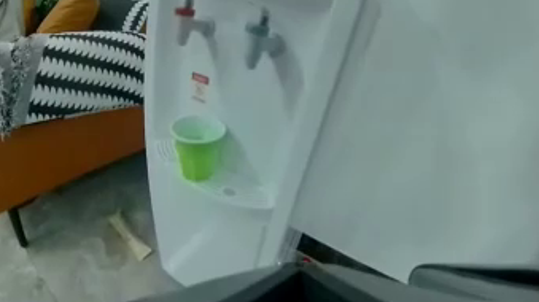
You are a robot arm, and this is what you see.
<question>how wide would u say the green cup is
In centimetres, please. Number only.</question>
<answer>5.8</answer>
<question>What is the distance between the camera and the green cup? In centimetres, please. Number only.</question>
<answer>29.0</answer>
